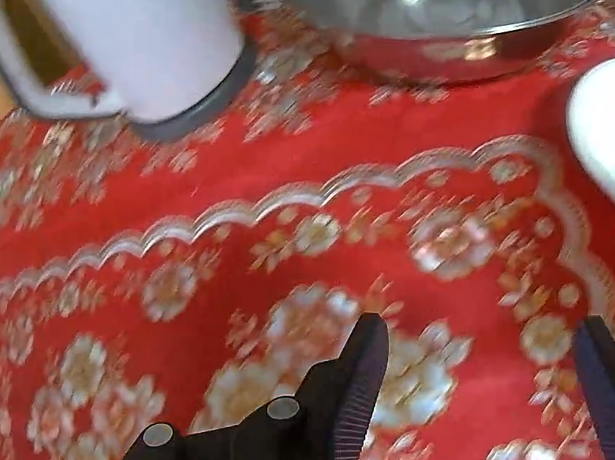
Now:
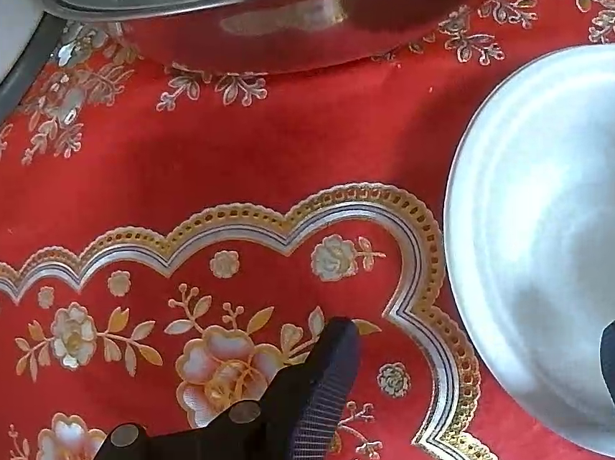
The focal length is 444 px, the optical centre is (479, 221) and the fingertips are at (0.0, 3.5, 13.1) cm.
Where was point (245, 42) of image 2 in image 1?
[432, 63]
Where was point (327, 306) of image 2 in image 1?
[505, 193]
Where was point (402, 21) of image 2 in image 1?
[518, 57]
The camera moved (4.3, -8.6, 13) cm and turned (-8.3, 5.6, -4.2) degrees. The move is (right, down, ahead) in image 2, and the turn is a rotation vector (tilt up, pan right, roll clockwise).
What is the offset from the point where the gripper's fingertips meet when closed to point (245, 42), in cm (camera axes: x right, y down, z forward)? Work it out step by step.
Match in image 1: (432, 63)
Lens distortion: too large to triangulate
Depth ≈ 11.6 cm
Right of the camera ≈ -7.3 cm
Down from the camera ≈ -5.6 cm
From the fingertips = (right, down, depth) - fingertips = (-7.3, -5.6, 11.6) - (0.0, 3.5, 13.1) = (-7.3, -9.1, -1.5) cm
Between the fingers? no
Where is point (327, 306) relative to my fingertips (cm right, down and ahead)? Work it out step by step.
Match in image 1: (505, 193)
Lens distortion: small
Without the rotation = (505, 193) rotated by (8.3, -5.6, 4.2) degrees = (466, 128)
Shift in y = 128 - 306 = -178 px
Pixels from centre = 128 - 221 = -93 px
Depth = (focal length · move down - pixels from centre · move ahead) / shift = (444 · (-8.6) - (-93) · 13) / (-178) = (-3818.4 - (-1209)) / (-178) = -2609.4 / (-178) = 14.7 cm
Right of the camera ≈ -5.3 cm
Down from the camera ≈ 3.0 cm
From the fingertips = (right, down, depth) - fingertips = (-5.3, 3.0, 14.7) - (0.0, 3.5, 13.1) = (-5.3, -0.5, 1.6) cm
Between the fingers? no
